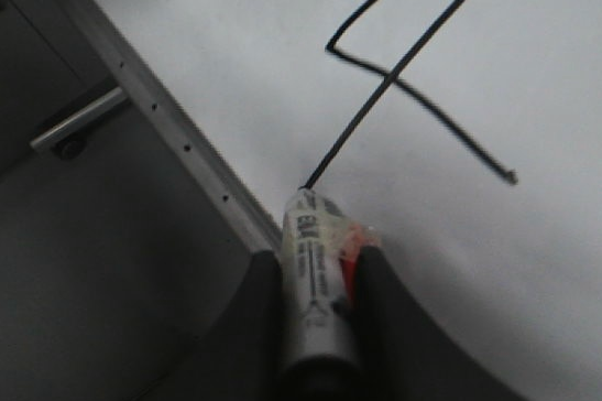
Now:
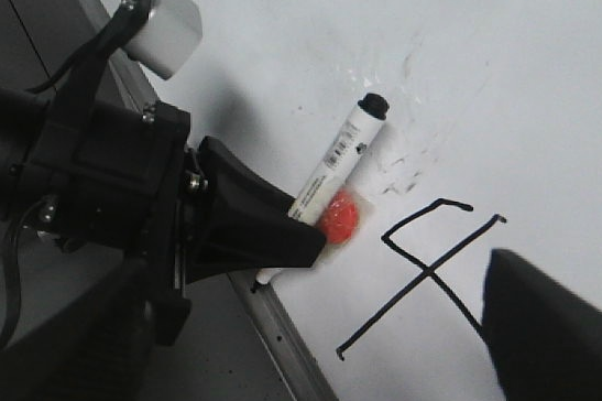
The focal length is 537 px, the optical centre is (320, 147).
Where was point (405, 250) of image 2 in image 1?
[357, 58]
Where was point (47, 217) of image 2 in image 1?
moved
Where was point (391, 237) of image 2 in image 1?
[337, 45]
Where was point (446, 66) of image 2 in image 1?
out of view
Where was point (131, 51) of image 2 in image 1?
moved
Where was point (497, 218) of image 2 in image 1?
out of view
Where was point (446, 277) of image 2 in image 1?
[414, 79]
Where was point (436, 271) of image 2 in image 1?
[401, 75]
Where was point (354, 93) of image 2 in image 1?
out of view
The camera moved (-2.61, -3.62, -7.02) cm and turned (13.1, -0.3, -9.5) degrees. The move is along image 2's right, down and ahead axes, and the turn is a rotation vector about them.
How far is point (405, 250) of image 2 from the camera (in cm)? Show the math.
Same point in image 1: (357, 58)
Lens distortion: small
With the camera's turn undone = (357, 58) rotated by (-13.1, 0.3, 9.5) degrees = (363, 189)
Parallax in y = 189 − 250 = -61 px
Pixels from centre = 189 − 147 = 42 px
Depth = (focal length × move down − pixels from centre × move ahead) / parallax = (537 × (-3.62) − 42 × (-7.02)) / (-61) = (-1943.94 − (-294.84)) / (-61) = -1649.1 / (-61) = 27.0 cm
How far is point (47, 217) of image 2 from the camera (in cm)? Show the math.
Same point in image 1: it moved, so can't triangulate
Depth by eye ≈ 21.9 cm
